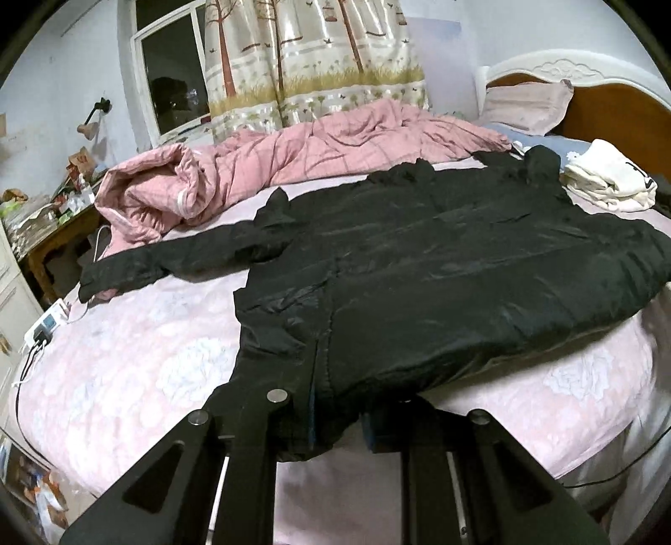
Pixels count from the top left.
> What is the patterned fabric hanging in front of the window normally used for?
Blocking light and giving privacy
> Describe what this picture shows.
A black jacket is laid out on a bed with a pale pink floral sheet, with a bunched-up pink quilt behind it, a patterned curtain at the window, and dark gripper jaws at the bottom of the view.
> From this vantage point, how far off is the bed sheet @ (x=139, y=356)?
21.8 cm from the camera.
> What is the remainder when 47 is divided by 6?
5
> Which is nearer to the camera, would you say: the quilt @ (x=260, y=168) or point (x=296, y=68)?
The quilt @ (x=260, y=168), I think.
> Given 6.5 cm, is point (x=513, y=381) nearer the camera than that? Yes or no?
No
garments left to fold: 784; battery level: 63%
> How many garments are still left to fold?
784 garments
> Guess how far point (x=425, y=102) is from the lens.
Estimated at 116.2 cm.
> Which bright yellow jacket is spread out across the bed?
The jacket spread out on the bed is black, not yellow.
